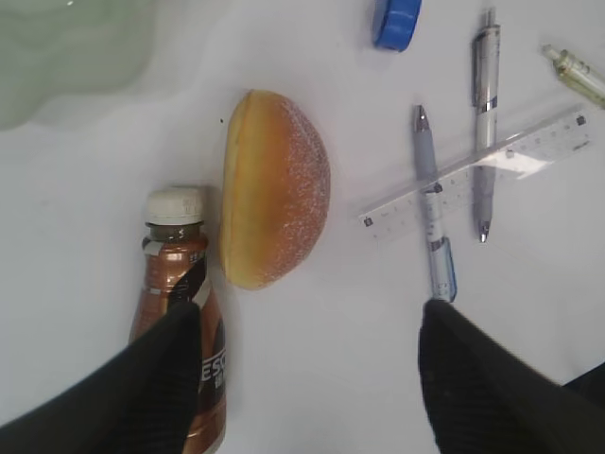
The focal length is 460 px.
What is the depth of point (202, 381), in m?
0.272
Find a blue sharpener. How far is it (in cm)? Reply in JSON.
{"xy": [397, 21], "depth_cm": 26.1}
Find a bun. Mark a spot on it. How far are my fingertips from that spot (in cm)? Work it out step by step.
Where the fingertips would meet: at (312, 334), depth ≈ 12.0 cm
Bun: at (275, 189), depth ≈ 24.4 cm
Forward = object depth - fingertip depth = 24.4 - 12.0 = 12.4 cm
Right of the fingertips ≈ -1.7 cm
Down from the fingertips ≈ -4.4 cm
Distance = sqrt(forward^2 + right^2 + down^2) = sqrt(12.4^2 + (-1.7)^2 + (-4.4)^2) = 13.3 cm
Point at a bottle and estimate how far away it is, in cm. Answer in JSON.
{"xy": [181, 274], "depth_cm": 26.4}
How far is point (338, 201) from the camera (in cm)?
30.8
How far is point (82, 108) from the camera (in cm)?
28.6
